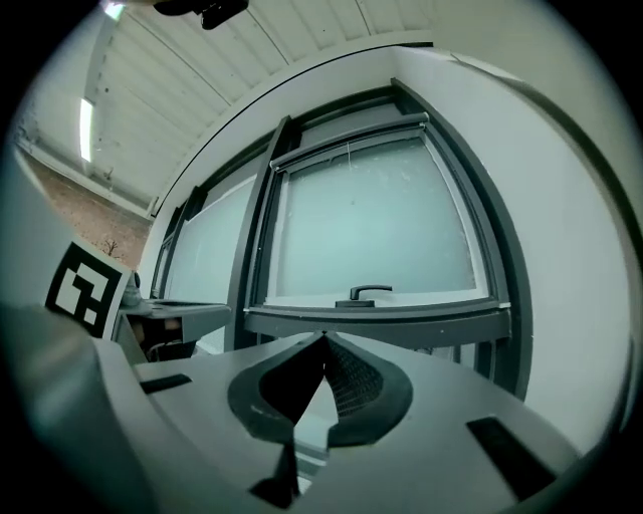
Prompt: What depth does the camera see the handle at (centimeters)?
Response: 44.0 centimeters

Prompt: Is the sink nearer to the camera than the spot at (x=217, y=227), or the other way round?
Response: not found

